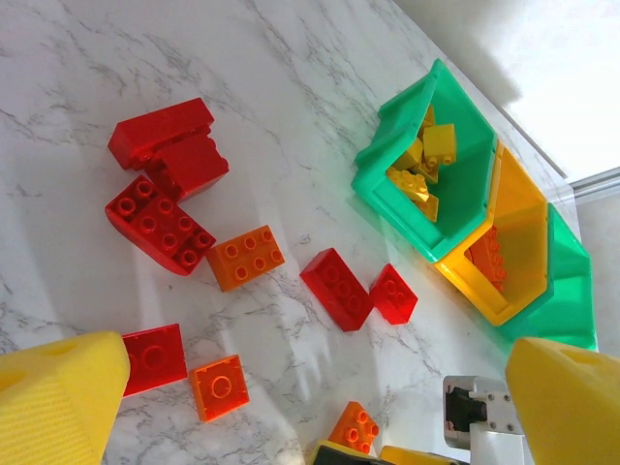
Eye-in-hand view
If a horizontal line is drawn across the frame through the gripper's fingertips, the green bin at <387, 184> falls above it.
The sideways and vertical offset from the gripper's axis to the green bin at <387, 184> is 6.7 cm to the right and 6.1 cm down.
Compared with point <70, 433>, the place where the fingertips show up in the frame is higher.
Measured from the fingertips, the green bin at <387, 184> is 27.1 cm away.
